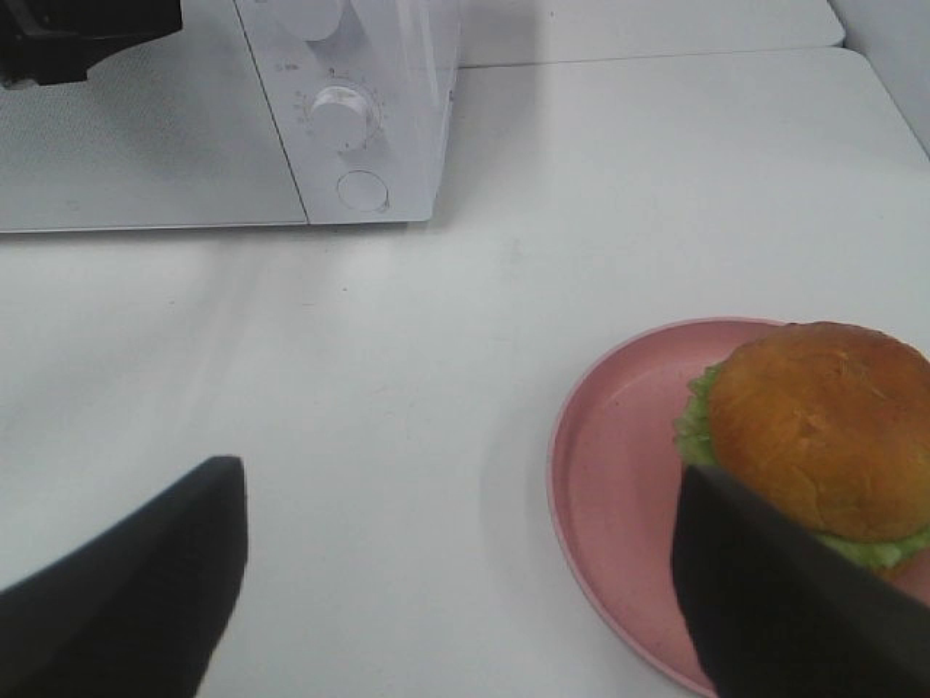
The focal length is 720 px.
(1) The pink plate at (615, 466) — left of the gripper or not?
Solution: Nope
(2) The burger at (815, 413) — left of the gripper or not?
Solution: Nope
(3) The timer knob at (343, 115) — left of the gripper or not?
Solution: Yep
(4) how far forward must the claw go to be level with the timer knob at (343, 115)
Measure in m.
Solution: Around 0.357 metres
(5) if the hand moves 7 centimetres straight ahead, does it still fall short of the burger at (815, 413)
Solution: Yep
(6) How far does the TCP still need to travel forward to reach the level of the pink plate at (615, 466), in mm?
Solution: Around 232 millimetres
